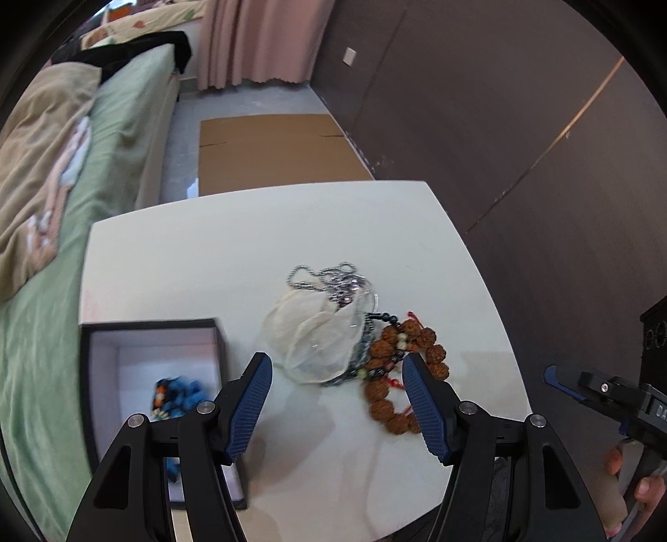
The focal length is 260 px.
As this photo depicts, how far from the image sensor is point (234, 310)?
201mm

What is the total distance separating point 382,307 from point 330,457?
14.1 centimetres

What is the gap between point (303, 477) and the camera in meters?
0.157

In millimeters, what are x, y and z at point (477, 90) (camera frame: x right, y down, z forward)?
(386, -543, 460)

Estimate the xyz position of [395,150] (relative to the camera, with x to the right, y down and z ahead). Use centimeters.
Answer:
(22.5, -52.0, 84.2)

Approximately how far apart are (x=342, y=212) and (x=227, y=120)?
114.4cm

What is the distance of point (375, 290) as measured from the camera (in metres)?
0.244

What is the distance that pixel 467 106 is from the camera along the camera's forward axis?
51.1 cm

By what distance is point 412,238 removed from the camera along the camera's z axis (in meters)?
0.285

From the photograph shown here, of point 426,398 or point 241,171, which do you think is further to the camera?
point 241,171

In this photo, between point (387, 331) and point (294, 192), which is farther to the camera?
point (294, 192)

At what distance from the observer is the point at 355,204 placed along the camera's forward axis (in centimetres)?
28.4

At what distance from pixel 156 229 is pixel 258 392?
210 mm

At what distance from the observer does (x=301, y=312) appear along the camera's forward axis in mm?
200

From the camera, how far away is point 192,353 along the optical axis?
0.174 m

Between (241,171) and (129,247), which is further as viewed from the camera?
(241,171)

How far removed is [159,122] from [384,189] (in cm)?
75.6

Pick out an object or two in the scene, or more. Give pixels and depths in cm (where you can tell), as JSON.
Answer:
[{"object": "brown bead bracelet", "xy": [400, 375]}, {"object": "dark wall", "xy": [500, 125], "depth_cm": 45.0}, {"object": "sheer white pouch", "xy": [313, 342], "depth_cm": 18.9}, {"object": "silver ball chain", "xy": [325, 277]}, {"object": "black box", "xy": [104, 334]}, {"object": "blue braided bracelet", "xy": [177, 394]}]
